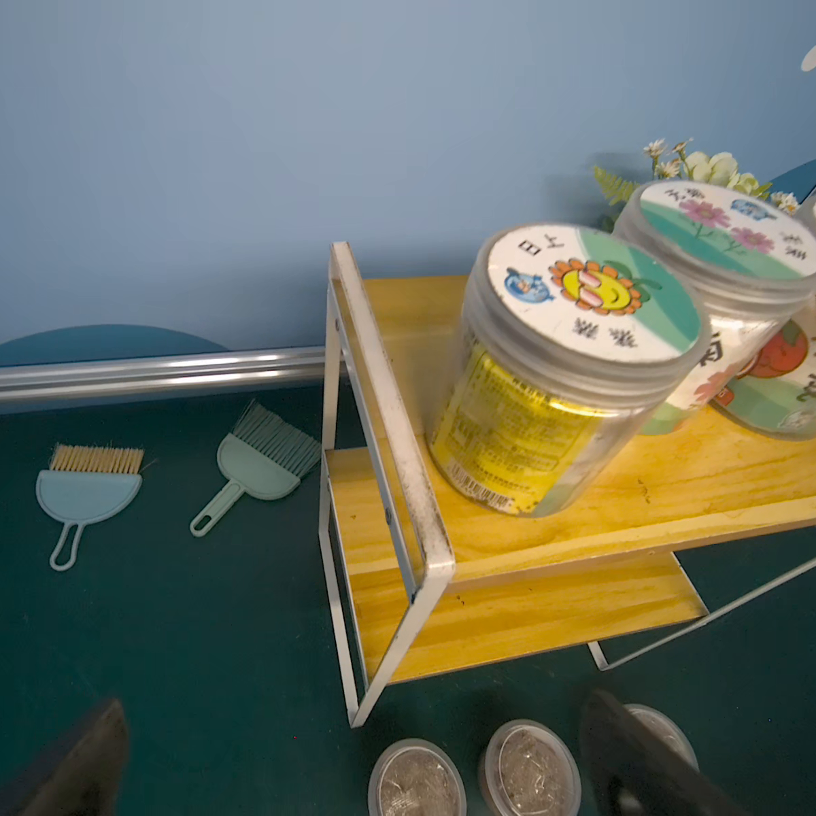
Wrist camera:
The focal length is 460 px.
<question>Is the shelf board @ (713, 483) found on the right side of the jaws from the camera's view? True or false?</question>
<answer>True</answer>
<question>From fingertips to the sunflower lid @ (573, 281), what's the distance in mm?</question>
<answer>144 mm away.</answer>
<question>Let me know the depth of the shelf board @ (713, 483). Answer in mm.</question>
<answer>It's 230 mm away.</answer>
